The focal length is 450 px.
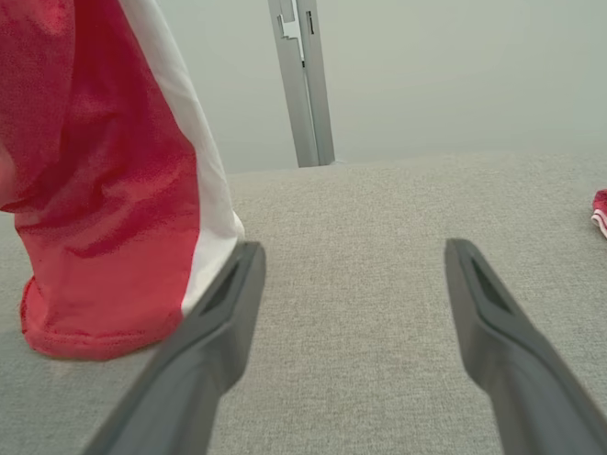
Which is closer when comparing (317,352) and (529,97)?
(317,352)

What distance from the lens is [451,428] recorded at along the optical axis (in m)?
0.215

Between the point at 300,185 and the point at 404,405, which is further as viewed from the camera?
the point at 300,185

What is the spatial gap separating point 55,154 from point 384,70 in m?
0.618

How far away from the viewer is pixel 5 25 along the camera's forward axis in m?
0.193

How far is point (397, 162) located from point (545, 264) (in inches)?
9.13

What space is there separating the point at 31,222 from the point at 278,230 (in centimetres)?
17.7

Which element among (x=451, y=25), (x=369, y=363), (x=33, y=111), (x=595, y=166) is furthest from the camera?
(x=451, y=25)

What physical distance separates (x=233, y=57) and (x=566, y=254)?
627 mm

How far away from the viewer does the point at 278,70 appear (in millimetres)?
763

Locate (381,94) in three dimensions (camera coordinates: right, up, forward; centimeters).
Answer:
(13.6, 23.1, 77.0)

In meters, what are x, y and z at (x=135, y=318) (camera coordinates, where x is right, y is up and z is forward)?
(-0.100, -0.055, 0.280)

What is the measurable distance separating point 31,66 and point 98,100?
0.114ft

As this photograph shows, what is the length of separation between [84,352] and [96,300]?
3.3 centimetres

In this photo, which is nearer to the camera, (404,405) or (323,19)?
(404,405)

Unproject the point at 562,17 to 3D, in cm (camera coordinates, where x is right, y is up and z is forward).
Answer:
(40.5, 32.9, 66.7)

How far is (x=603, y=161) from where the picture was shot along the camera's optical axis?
424 mm

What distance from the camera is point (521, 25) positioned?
68.1cm

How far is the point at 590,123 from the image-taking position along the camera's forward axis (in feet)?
2.426

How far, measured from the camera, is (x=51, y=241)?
275 mm

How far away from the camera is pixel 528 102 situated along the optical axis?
0.738 m

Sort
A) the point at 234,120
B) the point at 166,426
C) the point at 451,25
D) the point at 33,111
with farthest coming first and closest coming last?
the point at 234,120, the point at 451,25, the point at 33,111, the point at 166,426

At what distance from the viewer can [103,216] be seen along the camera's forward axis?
0.273 metres
